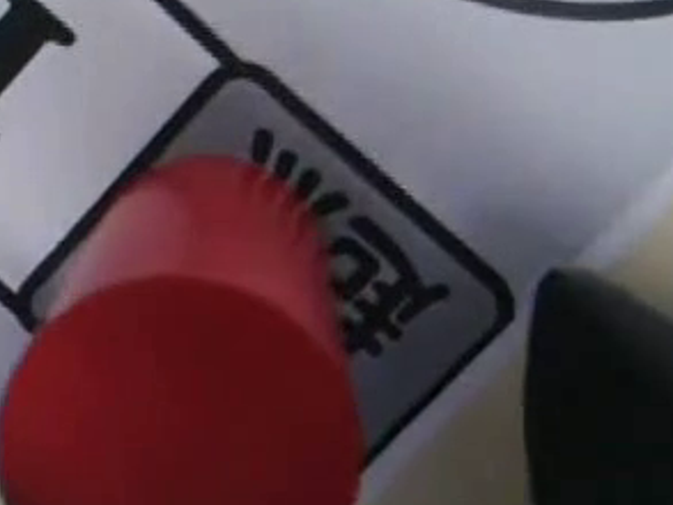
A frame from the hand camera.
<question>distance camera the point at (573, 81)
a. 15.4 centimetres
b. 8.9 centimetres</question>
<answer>a. 15.4 centimetres</answer>
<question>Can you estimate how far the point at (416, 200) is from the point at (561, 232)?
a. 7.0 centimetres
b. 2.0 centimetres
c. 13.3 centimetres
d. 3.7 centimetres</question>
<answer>b. 2.0 centimetres</answer>
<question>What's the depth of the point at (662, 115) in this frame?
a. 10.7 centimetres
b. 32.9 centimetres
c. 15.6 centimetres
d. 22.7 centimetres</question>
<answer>c. 15.6 centimetres</answer>
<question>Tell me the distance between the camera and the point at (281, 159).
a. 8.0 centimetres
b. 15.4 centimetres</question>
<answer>b. 15.4 centimetres</answer>
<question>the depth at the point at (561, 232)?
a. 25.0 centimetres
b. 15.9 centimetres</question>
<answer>b. 15.9 centimetres</answer>
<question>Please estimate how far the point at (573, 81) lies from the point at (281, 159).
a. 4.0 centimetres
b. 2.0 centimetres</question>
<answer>a. 4.0 centimetres</answer>
